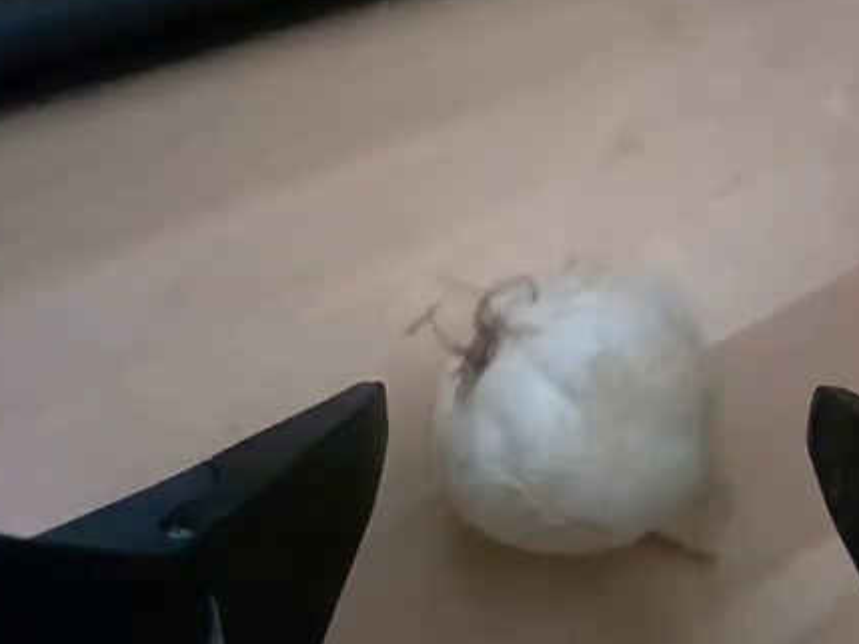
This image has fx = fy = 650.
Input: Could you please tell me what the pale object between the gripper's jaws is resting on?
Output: It is resting on a light brown, wood-like surface.
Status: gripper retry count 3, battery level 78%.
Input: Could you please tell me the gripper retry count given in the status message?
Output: 3 retries
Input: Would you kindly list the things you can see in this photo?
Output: I can see a white garlic bulb, two black gripper fingers, a light wood-like surface and a dark object at the top left edge.
Input: Which way should you move, and how far in each direction, so you point directly at the small white garlic bulb at [575, 411]?
Output: Left by 0.2 cm, up by 0.9 cm.
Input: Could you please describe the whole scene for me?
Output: A white garlic bulb with dry, stringy roots sits on a light brown, wood-like surface. Black gripper fingers reach in from the left and right, and a dark object shows at the top left corner. The picture is somewhat blurry.
